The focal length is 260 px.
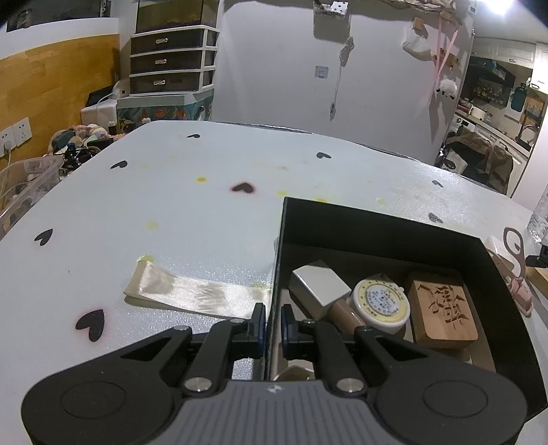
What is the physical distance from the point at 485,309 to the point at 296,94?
43.59 inches

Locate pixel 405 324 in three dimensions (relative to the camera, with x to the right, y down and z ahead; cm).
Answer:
(11.4, 8.4, 18.7)

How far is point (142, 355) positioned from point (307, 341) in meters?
0.06

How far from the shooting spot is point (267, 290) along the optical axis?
8.03 inches

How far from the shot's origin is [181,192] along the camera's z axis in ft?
1.01

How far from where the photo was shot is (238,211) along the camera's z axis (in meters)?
0.29

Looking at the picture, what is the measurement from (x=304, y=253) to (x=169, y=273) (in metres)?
0.11

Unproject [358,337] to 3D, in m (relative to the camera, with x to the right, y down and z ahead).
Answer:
(0.031, 0.041, 0.083)

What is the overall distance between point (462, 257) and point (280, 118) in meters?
1.06

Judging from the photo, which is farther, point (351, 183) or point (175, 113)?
point (175, 113)

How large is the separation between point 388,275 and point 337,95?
103.9cm

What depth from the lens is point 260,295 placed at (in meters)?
0.20

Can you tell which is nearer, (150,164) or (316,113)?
(150,164)

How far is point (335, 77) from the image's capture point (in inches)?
38.72

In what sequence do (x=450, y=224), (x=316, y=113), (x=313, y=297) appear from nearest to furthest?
(x=313, y=297) → (x=450, y=224) → (x=316, y=113)

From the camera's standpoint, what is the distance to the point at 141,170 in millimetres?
346

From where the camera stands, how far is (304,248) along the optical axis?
8.51 inches

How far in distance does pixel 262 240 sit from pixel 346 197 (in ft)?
0.51

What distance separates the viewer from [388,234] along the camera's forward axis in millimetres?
202

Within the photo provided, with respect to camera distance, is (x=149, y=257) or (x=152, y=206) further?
(x=152, y=206)

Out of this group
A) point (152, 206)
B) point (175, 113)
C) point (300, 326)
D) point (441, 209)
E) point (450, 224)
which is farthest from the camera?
point (175, 113)

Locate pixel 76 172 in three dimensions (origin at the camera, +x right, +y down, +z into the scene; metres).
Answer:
(-0.333, -0.094, 0.336)

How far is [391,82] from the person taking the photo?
94.1 centimetres
